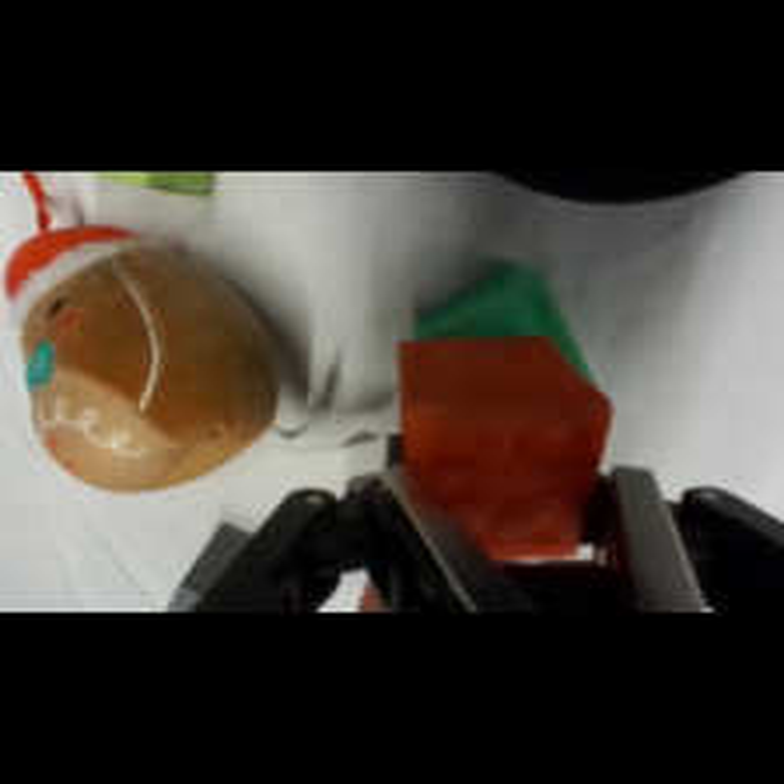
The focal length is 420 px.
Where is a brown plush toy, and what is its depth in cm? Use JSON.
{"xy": [145, 372], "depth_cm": 14.0}
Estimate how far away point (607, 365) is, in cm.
21.4
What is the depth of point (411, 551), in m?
0.086
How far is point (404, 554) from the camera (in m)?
0.090
